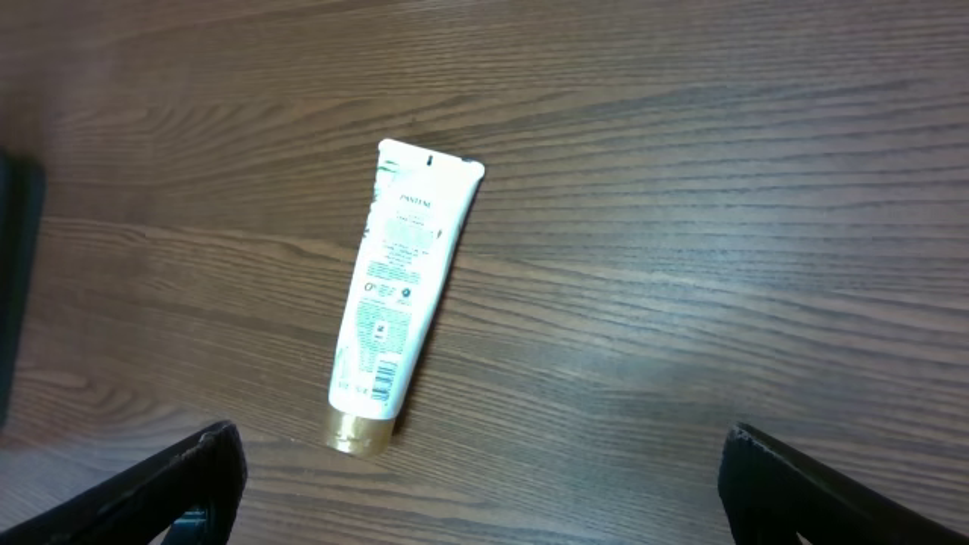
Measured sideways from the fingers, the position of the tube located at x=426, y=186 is 4 cm left.
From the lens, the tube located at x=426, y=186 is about 35 cm away.
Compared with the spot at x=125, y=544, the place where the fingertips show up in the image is higher.
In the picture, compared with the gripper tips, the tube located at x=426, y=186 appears higher.
